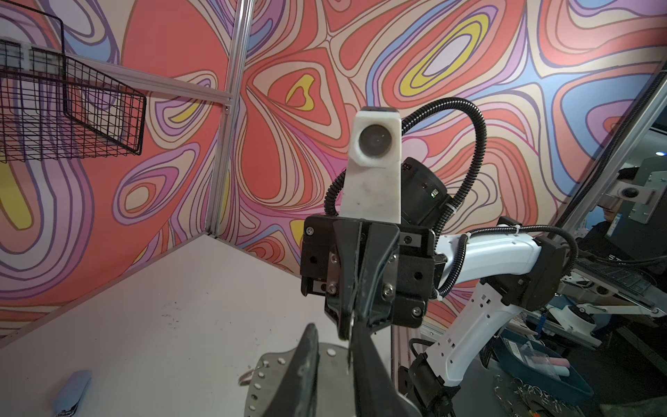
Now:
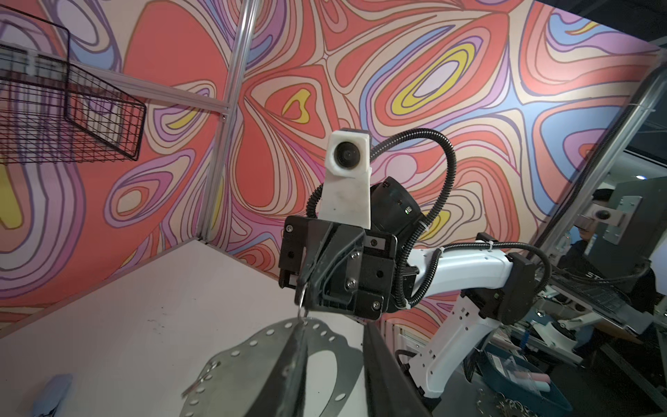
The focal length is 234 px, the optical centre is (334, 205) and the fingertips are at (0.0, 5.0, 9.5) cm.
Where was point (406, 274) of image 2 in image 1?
[435, 263]
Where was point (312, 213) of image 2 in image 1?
[331, 209]
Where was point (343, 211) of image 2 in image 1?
[369, 205]
